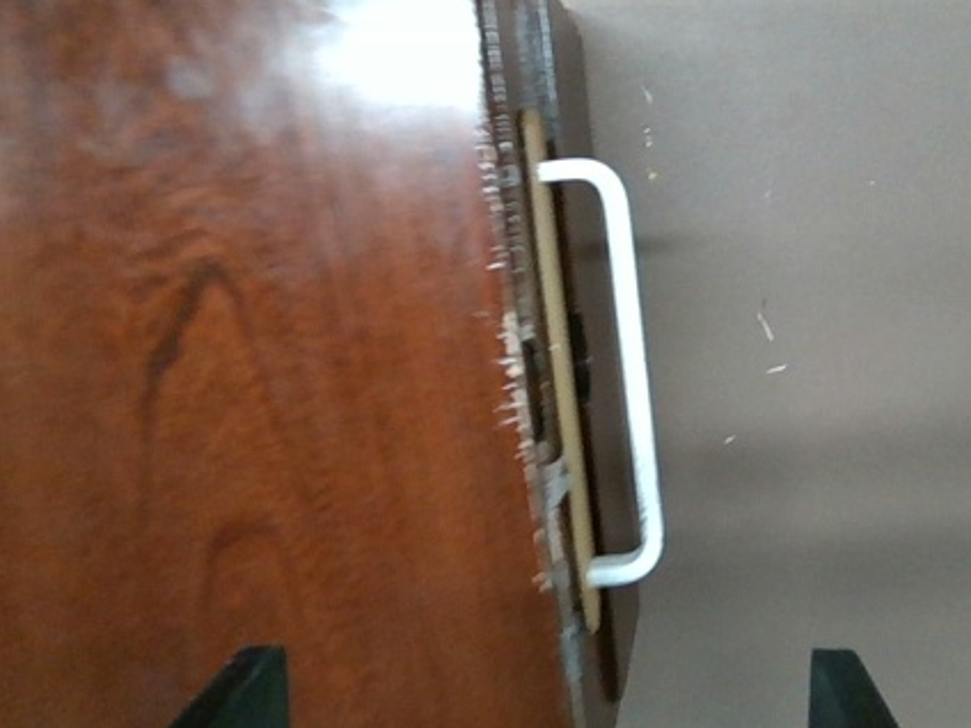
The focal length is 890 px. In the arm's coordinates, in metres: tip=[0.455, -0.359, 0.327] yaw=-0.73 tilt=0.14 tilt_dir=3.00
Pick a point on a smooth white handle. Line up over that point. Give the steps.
Smooth white handle: at (612, 571)
Going straight down, the gripper lands at: (635, 420)
Error right in the image: about -0.010 m
Error up in the image: about -0.060 m
Image right, in the arm's axes = (cos(yaw), sin(yaw)) = (cos(-0.73), sin(-0.73)) = (0.745, -0.667)
Image up, in the arm's axes = (-sin(yaw), cos(yaw)) = (0.667, 0.745)
Move = error right * image right + error up * image up = -0.010 * (0.745, -0.667) + (-0.060) * (0.667, 0.745) = (-0.047, -0.038) m
New position = tip + move = (0.455, -0.359) + (-0.047, -0.038) = (0.408, -0.397) m
Distance to move = sqrt((-0.047)^2 + (-0.038)^2) = 0.060 m
Lined up before the move (within 0.02 m)? 0.060 >= 0.02, so no
